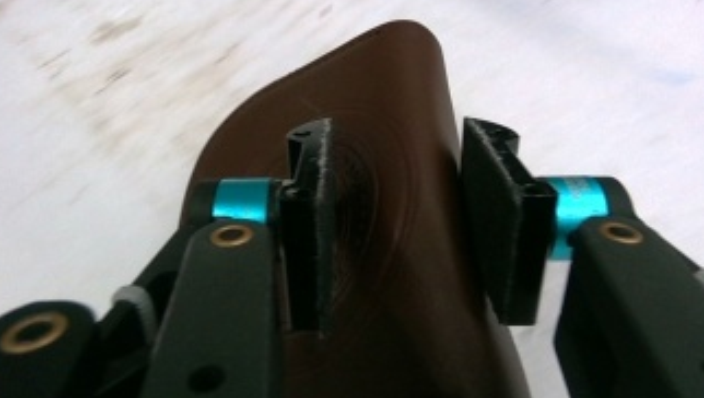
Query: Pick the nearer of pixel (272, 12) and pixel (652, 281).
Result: Pixel (652, 281).
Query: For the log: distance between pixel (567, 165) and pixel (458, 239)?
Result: About 7.4 centimeters, straight-line.
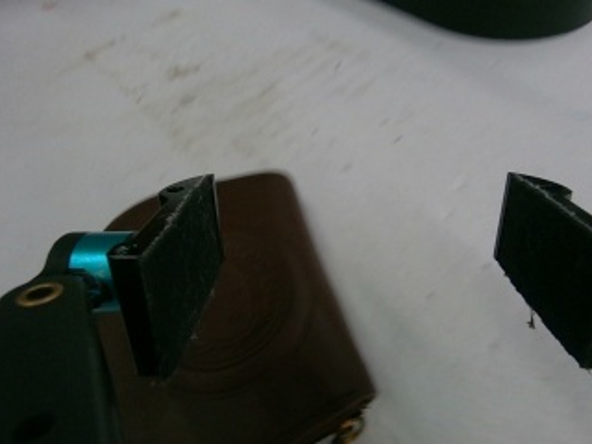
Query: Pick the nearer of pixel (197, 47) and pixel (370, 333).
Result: Pixel (370, 333).
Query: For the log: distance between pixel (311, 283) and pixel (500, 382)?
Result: About 7.4 centimeters, straight-line.
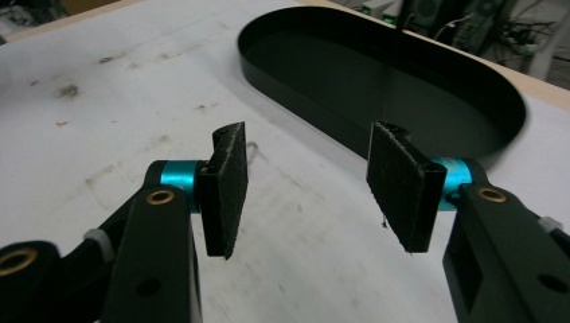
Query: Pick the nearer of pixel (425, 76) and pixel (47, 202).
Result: Pixel (47, 202).
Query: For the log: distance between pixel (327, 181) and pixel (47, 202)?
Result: About 21.9 centimeters, straight-line.
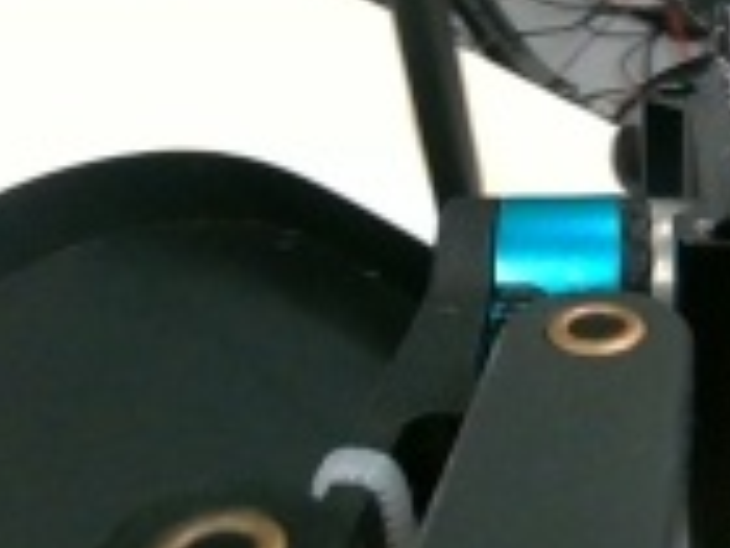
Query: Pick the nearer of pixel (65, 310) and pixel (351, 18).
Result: Pixel (65, 310).
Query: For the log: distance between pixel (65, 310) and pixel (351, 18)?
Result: About 16.9 centimeters, straight-line.
